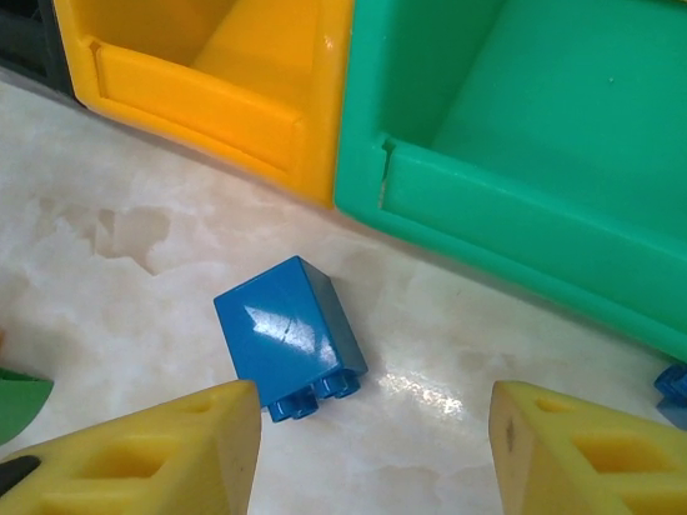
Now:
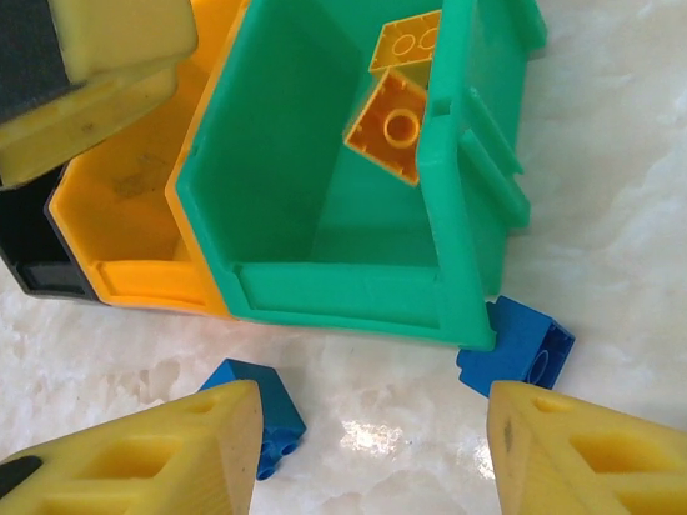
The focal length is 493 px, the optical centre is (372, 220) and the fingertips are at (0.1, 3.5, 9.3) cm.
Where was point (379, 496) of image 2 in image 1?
[465, 483]
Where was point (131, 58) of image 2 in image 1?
out of view
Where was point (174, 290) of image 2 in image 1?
[232, 131]
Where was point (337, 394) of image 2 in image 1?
[425, 341]
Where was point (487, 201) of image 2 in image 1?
out of view
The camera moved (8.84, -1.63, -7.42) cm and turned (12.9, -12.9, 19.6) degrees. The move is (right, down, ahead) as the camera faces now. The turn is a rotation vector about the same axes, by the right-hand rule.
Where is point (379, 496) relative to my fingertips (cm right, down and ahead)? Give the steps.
Same point in image 1: (465, 483)
Lens distortion: small
With the camera's turn undone = (465, 483) rotated by (-12.9, 12.9, -19.6) degrees = (745, 600)
Parallax in x = 745 − 379 = 366 px
Pixels from centre = 745 − 372 = 373 px
Depth = (focal length × move right − pixels from centre × move ahead) / parallax = (493 × 8.84 − 373 × (-7.42)) / 366 = (4358.12 − (-2767.66)) / 366 = 7125.78 / 366 = 19.5 cm
Right of the camera = (x − centre x) × depth / focal length = (379 − 372) × 19.5 / 493 = 0.3 cm
Down from the camera = (y − centre y) × depth / focal length = (496 − 220) × 19.5 / 493 = 10.9 cm
From the fingertips = (right, down, depth) − fingertips = (0.3, 10.9, 19.5) − (0.1, 3.5, 9.3) = (0.2, 7.4, 10.2) cm
Between the fingers? no
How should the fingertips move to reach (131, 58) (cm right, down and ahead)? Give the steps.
Same point in image 1: out of view, so can't triangulate
Depth ≈ 9.6 cm
Right of the camera = (x − centre x) × depth / focal length = (131 − 372) × 9.6 / 493 = -4.7 cm
Down from the camera = (y − centre y) × depth / focal length = (58 − 220) × 9.6 / 493 = -3.2 cm
From the fingertips = (right, down, depth) − fingertips = (-4.7, -3.2, 9.6) − (0.1, 3.5, 9.3) = (-4.8, -6.7, 0.3) cm
Between the fingers? no
